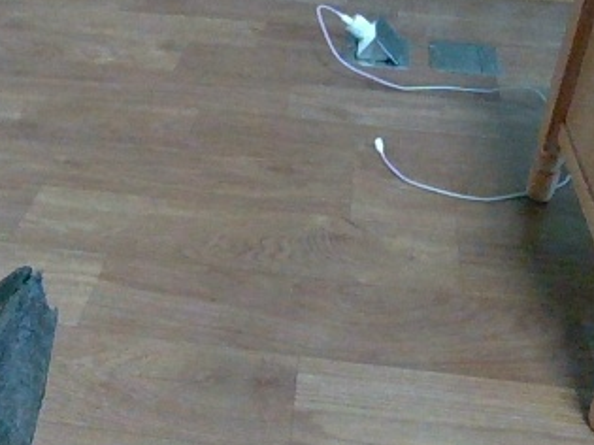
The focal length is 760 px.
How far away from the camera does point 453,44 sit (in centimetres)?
142.4

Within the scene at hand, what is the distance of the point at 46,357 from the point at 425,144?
3.547 feet

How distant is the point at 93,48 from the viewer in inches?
52.49

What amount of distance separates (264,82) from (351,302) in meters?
0.52

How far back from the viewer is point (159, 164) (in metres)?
1.07

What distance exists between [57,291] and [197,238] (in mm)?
182

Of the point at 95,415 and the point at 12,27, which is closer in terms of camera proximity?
the point at 95,415

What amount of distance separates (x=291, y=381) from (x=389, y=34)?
2.773 feet

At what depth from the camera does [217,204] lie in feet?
3.32

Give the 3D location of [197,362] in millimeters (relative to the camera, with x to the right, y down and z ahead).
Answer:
(-105, 146, 806)

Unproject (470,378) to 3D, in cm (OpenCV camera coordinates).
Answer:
(18.0, 16.0, 80.4)

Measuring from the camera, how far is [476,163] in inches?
44.07

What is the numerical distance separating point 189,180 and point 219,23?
51.5cm

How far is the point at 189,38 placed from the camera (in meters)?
1.39

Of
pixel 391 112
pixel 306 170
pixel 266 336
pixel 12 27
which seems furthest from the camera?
pixel 12 27

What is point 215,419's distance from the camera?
0.75m

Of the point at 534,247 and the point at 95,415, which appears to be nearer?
the point at 95,415

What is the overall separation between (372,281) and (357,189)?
0.18 metres

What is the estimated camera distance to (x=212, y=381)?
0.79 metres

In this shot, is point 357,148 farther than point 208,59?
No

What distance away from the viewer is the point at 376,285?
908 millimetres

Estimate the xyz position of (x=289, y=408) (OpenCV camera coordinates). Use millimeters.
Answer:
(-8, 182, 766)

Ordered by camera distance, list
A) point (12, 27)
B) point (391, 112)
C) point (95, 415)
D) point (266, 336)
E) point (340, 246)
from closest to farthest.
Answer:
point (95, 415), point (266, 336), point (340, 246), point (391, 112), point (12, 27)
